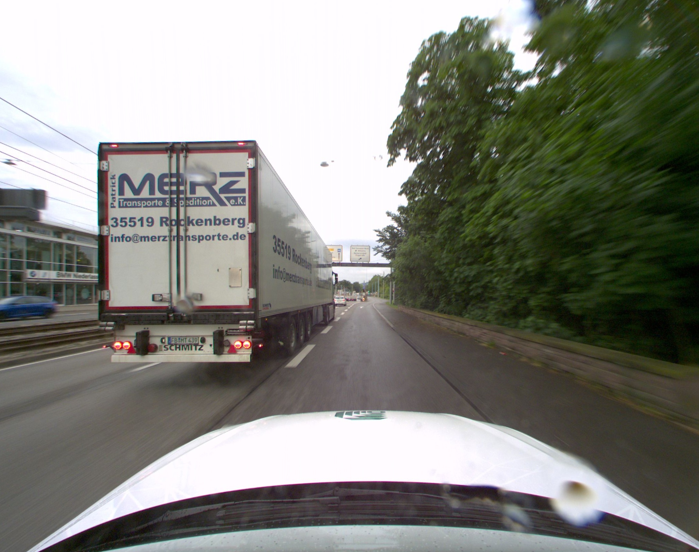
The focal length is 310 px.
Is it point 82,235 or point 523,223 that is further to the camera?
point 82,235

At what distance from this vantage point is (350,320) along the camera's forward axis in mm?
18564

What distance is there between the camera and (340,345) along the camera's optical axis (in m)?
9.20

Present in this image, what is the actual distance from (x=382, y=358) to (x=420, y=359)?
0.89m

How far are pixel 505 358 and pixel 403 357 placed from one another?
225 centimetres

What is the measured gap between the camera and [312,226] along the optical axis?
1112cm

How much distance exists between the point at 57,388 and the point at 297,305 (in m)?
4.74

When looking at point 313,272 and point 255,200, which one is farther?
point 313,272

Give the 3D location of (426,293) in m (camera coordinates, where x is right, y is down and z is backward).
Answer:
(4.82, 1.11, -19.36)

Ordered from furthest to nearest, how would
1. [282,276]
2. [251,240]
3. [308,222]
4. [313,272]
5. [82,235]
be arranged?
1. [82,235]
2. [313,272]
3. [308,222]
4. [282,276]
5. [251,240]

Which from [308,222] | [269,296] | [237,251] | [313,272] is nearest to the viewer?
[237,251]

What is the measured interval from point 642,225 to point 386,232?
2507cm

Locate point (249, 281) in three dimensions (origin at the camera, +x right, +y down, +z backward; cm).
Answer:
(-145, 8, -449)

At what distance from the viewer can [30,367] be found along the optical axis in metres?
6.76

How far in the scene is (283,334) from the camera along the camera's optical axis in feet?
22.2

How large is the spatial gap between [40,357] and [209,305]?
6822 millimetres

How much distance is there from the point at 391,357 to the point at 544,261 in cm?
432

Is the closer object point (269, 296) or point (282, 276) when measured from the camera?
point (269, 296)

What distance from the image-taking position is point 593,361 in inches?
182

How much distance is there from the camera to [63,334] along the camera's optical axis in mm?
10750

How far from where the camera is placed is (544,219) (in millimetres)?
6112

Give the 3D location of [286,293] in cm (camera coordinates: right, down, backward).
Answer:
(-143, 40, -708)

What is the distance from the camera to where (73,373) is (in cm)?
627
